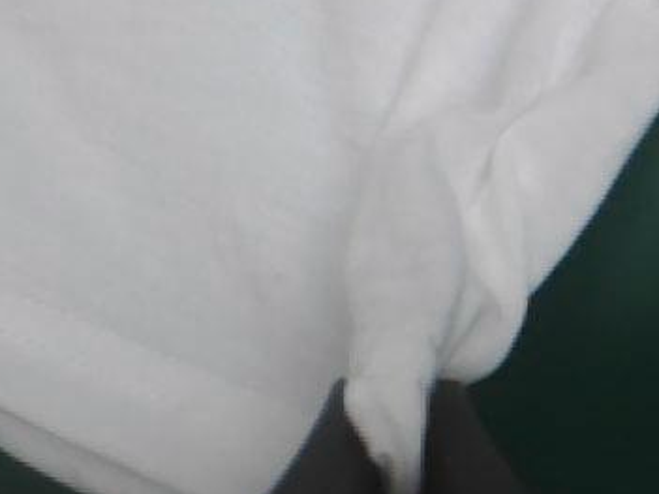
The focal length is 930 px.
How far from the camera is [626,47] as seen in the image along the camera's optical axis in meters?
0.147

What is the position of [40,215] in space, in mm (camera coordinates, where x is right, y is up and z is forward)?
(-57, 7, 189)

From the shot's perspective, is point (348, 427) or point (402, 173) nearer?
point (348, 427)

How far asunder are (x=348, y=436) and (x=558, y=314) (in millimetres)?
66

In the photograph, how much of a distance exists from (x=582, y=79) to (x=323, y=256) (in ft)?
0.179

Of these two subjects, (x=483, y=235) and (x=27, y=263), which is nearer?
(x=483, y=235)

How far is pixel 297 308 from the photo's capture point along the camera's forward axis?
169mm

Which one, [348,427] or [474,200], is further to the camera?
[474,200]

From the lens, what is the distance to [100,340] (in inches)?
7.21

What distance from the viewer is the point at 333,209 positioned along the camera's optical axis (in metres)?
0.167

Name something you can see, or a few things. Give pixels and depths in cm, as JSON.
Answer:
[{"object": "T-shirt", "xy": [164, 59], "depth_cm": 18.1}]

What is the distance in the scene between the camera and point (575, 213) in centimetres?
14.8

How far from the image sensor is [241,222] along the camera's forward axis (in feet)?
0.567

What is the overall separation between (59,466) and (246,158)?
7.1 centimetres

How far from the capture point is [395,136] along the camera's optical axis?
0.529 feet

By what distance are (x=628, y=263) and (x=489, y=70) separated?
0.040m

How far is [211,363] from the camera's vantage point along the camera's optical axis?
176 millimetres

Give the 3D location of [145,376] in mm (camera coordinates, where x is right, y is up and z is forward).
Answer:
(-34, -24, 179)
